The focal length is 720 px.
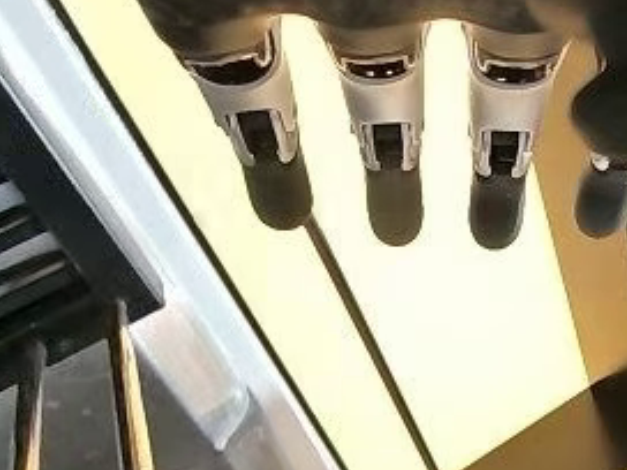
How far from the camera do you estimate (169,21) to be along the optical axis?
0.333 feet

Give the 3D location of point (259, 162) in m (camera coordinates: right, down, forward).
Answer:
(-0.011, -0.014, 0.161)

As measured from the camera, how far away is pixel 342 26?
95 mm

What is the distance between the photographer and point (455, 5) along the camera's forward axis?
8.8cm

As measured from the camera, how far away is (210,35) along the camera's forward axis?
10.3 cm

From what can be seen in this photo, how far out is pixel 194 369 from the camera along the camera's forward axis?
0.41 metres

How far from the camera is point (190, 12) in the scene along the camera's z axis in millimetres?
98

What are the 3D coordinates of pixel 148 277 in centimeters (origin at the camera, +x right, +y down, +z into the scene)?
(-7.9, 2.2, 37.2)

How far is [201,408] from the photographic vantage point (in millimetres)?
409

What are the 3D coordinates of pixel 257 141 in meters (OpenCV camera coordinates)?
(-0.011, -0.018, 0.155)

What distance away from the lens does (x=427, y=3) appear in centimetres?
8.8

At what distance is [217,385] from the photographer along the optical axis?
0.42 meters
